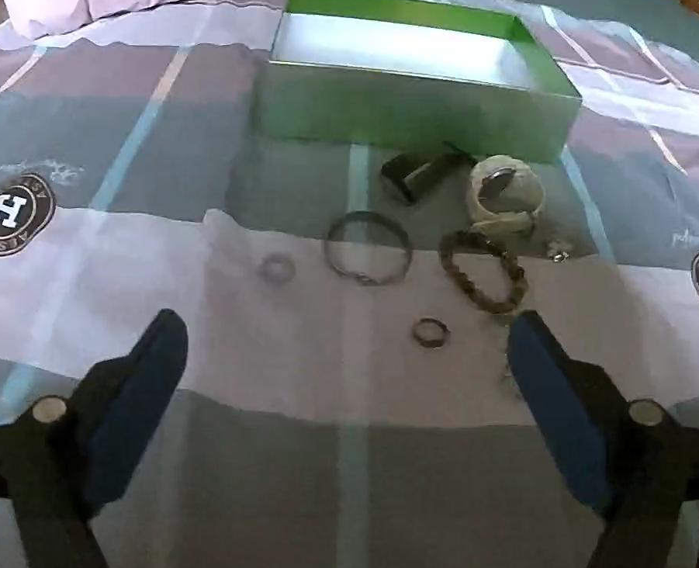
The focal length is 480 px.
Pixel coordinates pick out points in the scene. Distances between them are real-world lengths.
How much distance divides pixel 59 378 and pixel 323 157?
0.858ft

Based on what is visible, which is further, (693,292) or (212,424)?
(693,292)

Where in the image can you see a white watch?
[503, 191]

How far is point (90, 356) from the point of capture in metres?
0.241

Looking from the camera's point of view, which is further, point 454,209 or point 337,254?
point 454,209

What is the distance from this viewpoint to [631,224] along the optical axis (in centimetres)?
37.0

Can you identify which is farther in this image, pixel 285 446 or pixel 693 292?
pixel 693 292

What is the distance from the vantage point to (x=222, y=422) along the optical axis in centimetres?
23.4

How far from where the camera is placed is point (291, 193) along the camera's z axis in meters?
0.347

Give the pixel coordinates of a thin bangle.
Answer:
[369,247]

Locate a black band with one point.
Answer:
(422, 171)

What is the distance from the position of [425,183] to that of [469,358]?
150 mm

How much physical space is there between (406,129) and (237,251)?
0.587 ft

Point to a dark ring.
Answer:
(431, 333)

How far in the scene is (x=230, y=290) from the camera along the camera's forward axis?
0.934 feet

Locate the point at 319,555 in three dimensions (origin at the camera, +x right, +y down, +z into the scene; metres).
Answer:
(-0.013, 0.130, 0.199)

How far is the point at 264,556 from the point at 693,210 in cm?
47.0

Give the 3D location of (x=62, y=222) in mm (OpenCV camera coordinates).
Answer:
(-206, -35, 296)

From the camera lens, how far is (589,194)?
0.391m

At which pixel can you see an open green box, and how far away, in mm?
(414, 98), 355 mm

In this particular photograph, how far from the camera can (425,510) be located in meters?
0.219

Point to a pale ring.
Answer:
(278, 268)

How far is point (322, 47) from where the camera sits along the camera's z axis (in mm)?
493
